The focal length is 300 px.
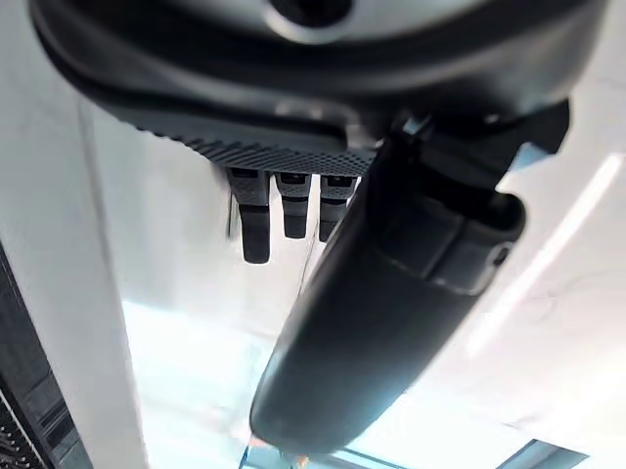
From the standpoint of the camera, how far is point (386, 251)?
56mm

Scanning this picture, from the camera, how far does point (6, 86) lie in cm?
6.3

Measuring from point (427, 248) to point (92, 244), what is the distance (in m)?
0.108

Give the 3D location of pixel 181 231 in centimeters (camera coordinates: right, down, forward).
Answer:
(-7.5, -0.9, 15.5)

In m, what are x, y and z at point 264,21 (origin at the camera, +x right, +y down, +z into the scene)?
(-0.008, -0.031, 0.041)

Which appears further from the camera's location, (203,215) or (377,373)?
(203,215)

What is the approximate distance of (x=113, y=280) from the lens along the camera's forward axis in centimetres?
11.3

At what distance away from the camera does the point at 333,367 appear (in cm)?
6.8

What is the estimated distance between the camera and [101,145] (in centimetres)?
8.4

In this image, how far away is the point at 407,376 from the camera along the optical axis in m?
0.067

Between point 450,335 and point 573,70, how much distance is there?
64 millimetres

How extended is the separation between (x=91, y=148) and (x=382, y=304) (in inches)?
3.54

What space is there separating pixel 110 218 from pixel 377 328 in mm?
94

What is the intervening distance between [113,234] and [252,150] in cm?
6.7

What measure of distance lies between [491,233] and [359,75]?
1.35 inches

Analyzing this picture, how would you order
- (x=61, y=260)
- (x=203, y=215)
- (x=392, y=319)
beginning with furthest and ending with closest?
(x=203, y=215)
(x=61, y=260)
(x=392, y=319)

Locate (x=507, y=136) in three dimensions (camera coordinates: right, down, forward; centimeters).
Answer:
(3.2, -2.0, 5.2)

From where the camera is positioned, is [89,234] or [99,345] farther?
[99,345]

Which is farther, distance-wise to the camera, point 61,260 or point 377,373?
point 61,260

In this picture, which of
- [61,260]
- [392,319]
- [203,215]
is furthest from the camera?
[203,215]

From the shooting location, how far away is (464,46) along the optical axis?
1.66 inches

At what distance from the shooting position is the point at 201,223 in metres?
0.159

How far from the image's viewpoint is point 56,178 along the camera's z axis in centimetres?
8.2
